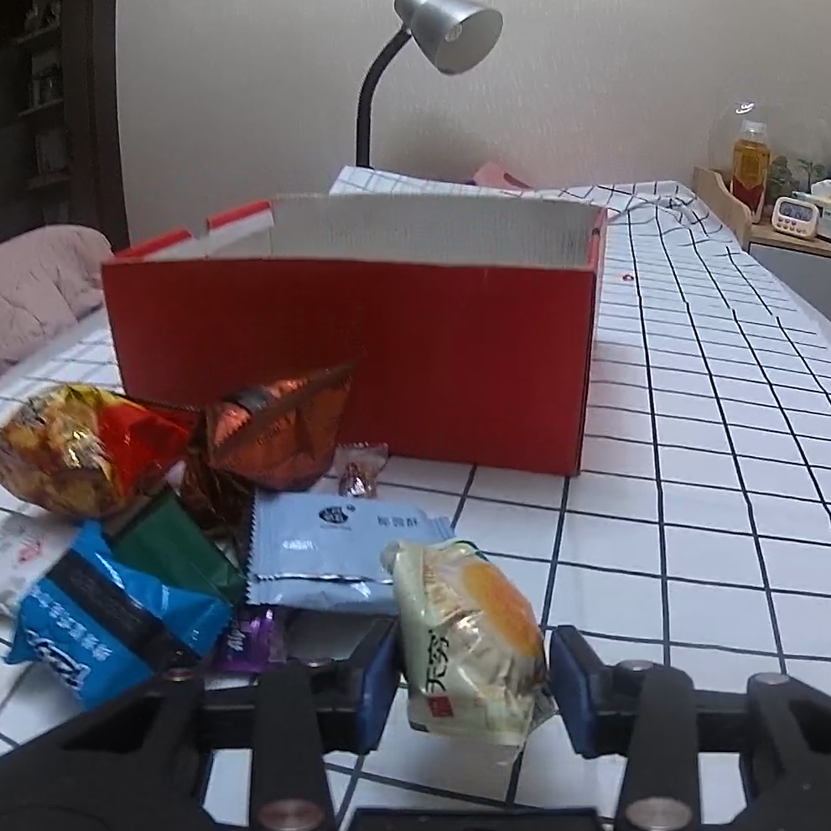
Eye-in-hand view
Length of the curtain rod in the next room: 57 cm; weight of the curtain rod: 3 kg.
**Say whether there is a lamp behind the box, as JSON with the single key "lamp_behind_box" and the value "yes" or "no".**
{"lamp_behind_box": "yes"}

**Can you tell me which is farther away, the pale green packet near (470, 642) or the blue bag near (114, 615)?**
the blue bag

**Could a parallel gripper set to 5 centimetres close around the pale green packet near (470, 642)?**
yes

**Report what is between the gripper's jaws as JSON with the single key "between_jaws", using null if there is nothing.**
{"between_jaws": "pale snack packet with an orange picture and dark printed characters"}

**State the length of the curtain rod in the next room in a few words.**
57 cm

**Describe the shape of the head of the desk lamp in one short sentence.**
The lamp head is shaped like a rounded cone.

